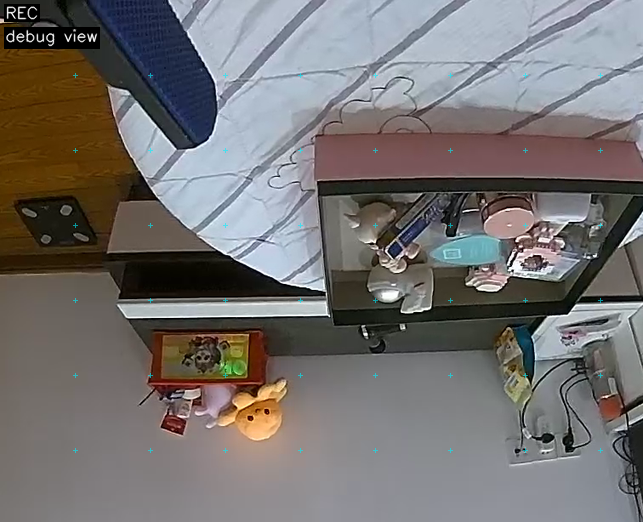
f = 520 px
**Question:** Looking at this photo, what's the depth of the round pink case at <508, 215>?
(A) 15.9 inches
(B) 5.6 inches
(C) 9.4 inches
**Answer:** A

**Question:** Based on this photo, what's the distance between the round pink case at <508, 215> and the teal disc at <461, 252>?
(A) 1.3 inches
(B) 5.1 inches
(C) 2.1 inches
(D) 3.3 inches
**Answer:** D

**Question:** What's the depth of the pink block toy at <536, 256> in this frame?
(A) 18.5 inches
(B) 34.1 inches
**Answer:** A

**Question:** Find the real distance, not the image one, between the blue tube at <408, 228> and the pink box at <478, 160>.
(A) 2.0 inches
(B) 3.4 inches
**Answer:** B

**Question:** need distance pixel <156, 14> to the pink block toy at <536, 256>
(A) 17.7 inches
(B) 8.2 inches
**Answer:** A

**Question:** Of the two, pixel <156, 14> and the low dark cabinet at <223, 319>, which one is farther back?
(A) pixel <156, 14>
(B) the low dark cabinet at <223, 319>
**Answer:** B

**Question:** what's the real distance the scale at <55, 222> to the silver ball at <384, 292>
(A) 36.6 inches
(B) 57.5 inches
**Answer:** B

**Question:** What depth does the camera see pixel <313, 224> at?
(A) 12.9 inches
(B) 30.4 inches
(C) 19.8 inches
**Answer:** C

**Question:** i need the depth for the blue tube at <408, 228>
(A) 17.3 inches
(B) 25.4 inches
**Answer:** A

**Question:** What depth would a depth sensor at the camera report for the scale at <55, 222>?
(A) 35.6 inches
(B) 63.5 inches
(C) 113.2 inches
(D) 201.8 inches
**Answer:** B

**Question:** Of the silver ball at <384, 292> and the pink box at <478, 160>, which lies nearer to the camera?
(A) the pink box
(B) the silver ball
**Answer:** A

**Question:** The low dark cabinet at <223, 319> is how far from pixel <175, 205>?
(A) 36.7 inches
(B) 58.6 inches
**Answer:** A

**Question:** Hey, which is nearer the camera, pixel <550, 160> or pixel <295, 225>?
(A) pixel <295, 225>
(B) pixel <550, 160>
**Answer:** B

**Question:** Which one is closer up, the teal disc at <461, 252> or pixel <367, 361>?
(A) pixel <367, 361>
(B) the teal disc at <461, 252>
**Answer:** B

